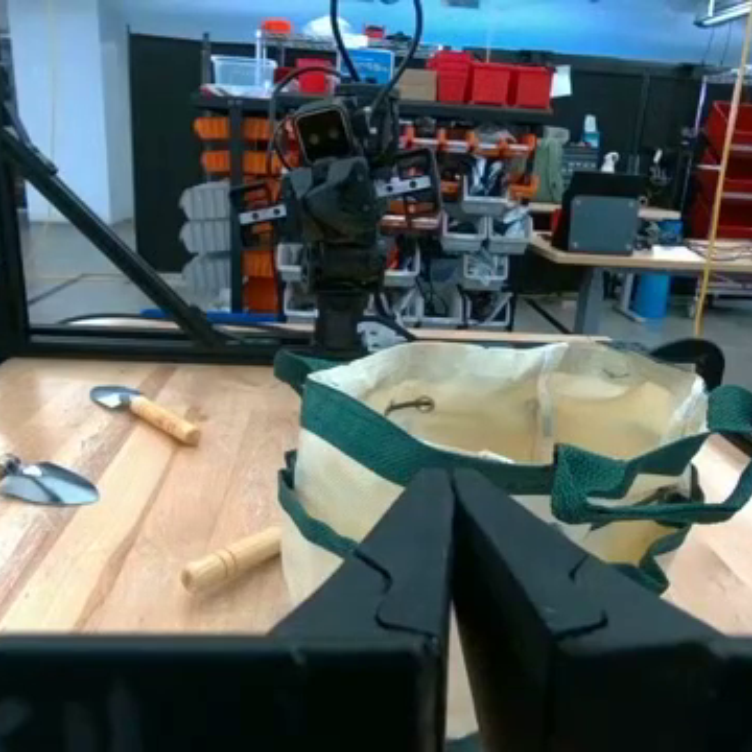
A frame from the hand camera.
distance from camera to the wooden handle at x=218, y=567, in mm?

Approx. 376 millimeters.

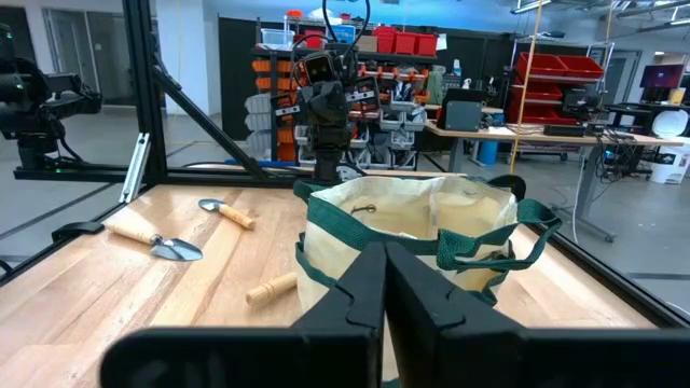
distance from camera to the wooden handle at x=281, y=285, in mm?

Approx. 393 millimeters.

